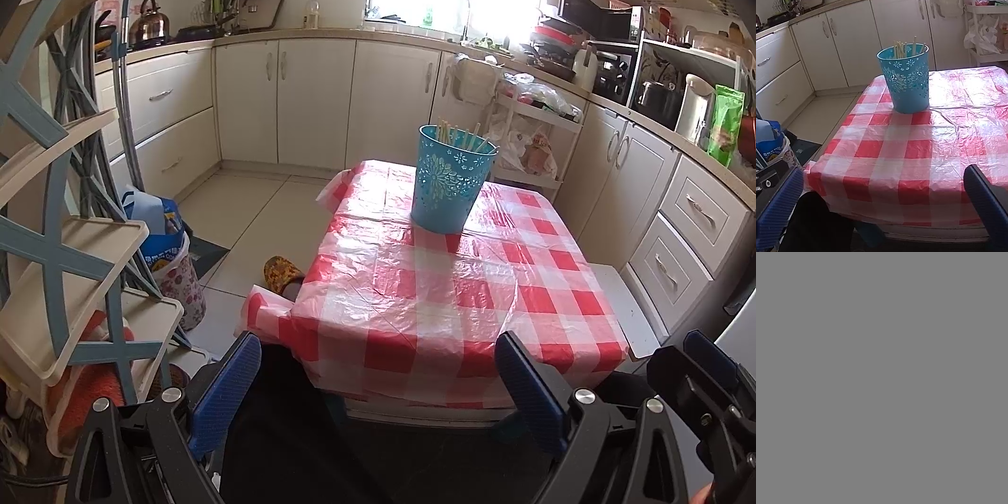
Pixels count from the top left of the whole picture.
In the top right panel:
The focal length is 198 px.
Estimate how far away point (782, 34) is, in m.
1.376
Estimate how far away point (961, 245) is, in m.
0.536
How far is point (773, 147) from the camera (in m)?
0.770
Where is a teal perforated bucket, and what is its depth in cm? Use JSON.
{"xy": [907, 81], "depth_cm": 46.6}
